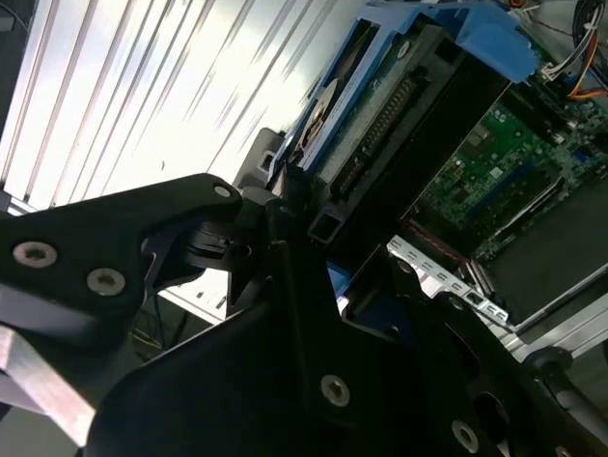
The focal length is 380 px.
camera proximity the surface at 291,246 vs the surface at 482,157: surface at 291,246
depth of the surface at 367,368 (centimetres): 8.0
distance from camera to the surface at 604,382 (centimetres): 80.2
estimated depth of the surface at 421,254 (centimetres): 40.2
closer: the surface at 462,86 or the surface at 239,91: surface at 462,86
